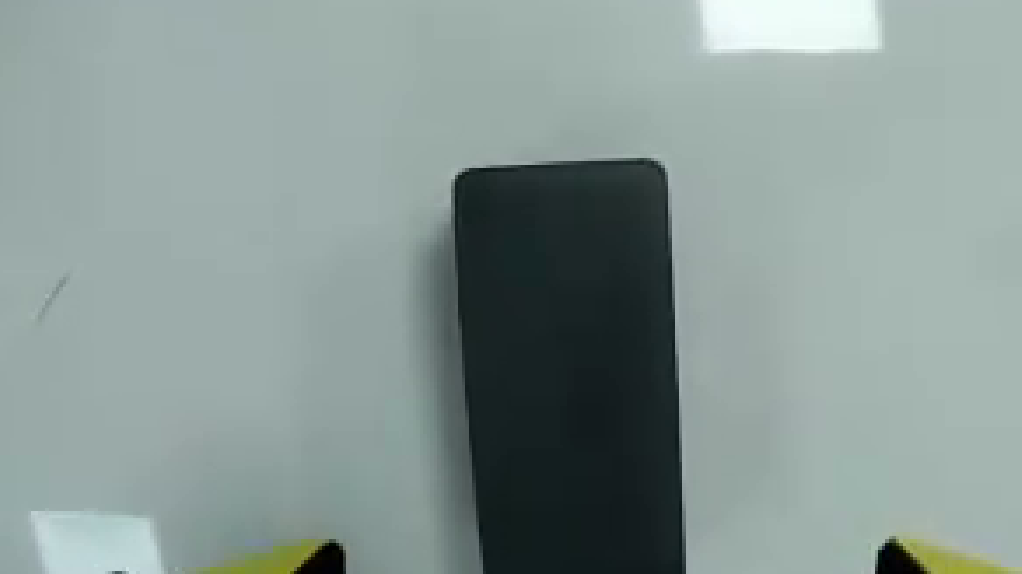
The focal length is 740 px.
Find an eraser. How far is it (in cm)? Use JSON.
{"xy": [572, 397], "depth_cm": 15.7}
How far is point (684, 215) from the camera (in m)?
0.196
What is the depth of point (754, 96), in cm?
19.5
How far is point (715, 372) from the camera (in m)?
0.199
